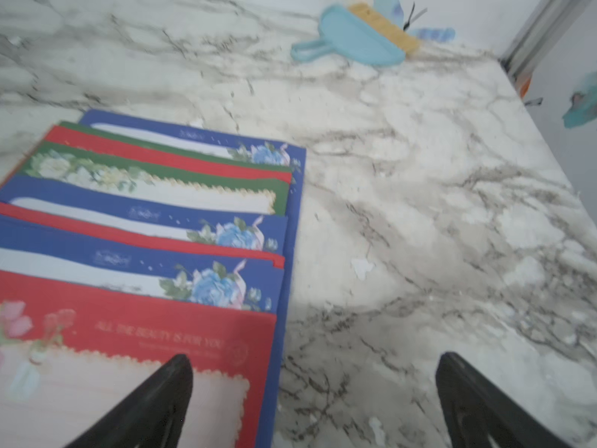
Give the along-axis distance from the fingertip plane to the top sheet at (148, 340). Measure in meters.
0.025m or so.
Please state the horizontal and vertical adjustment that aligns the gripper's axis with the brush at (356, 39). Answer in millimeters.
It's 53mm to the right and 137mm up in the gripper's frame.
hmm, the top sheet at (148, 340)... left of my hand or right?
I'm going with left.
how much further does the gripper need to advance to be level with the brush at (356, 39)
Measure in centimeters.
The brush at (356, 39): 29.7cm.
